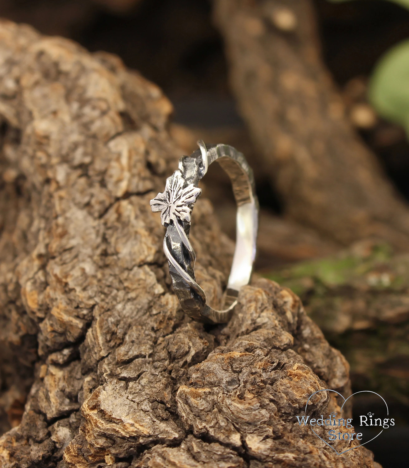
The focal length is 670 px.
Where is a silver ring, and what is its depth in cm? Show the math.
Position in the image: (181, 221)
Opposite edges: (204, 320), (209, 146)
Apparent size = sqrt((209 - 204)^2 + (320 - 146)^2) = 174 px
True size ≈ 2.0 cm
Depth = focal length * true size / apparent size = 670 * 2.0 / 174 = 7.7 cm
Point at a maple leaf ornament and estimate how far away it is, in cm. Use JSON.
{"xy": [175, 199], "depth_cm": 7.6}
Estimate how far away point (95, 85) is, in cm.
9.6
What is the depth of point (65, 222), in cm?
8.6
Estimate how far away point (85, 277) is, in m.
0.081
